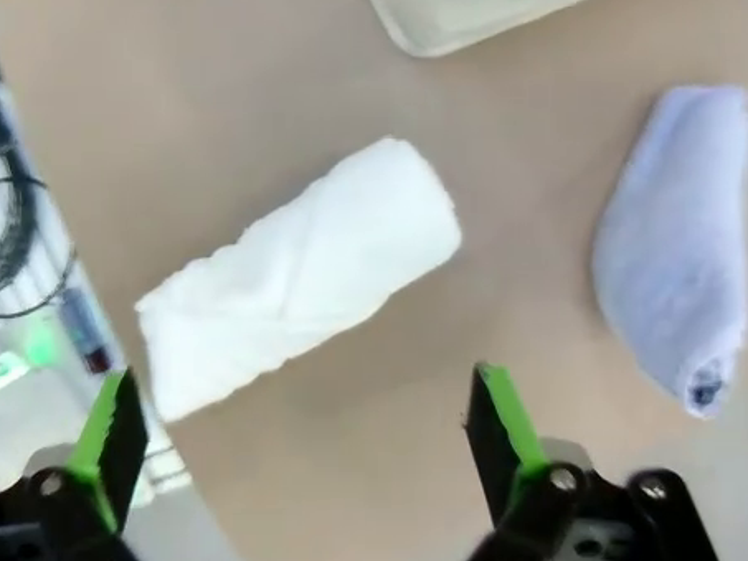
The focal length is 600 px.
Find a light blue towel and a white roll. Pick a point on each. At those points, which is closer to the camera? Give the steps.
Light blue towel: pixel (669, 261), depth ~ 29.3 cm
White roll: pixel (314, 269), depth ~ 34.3 cm
Comparison: 29.3 < 34.3
Answer: light blue towel
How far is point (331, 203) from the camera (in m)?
0.35
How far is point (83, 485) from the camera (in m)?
0.09
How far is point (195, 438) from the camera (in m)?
0.43
